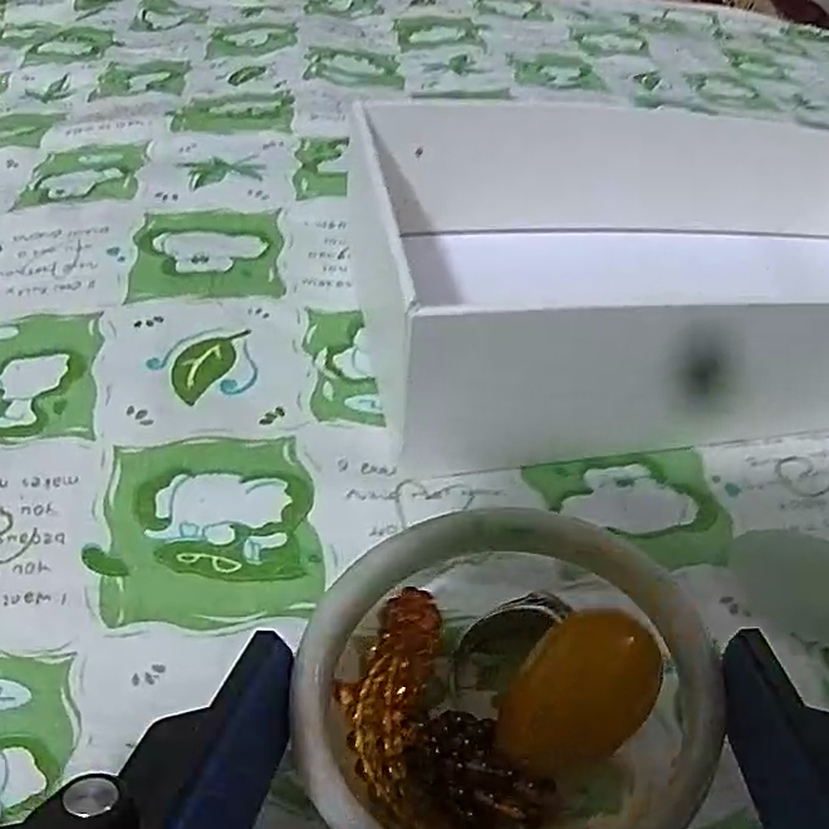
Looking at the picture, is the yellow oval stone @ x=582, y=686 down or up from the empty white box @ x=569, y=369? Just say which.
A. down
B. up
A
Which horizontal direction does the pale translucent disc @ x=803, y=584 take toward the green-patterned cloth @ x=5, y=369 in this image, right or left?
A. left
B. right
A
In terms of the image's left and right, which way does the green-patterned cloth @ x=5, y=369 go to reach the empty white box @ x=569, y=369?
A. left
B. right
B
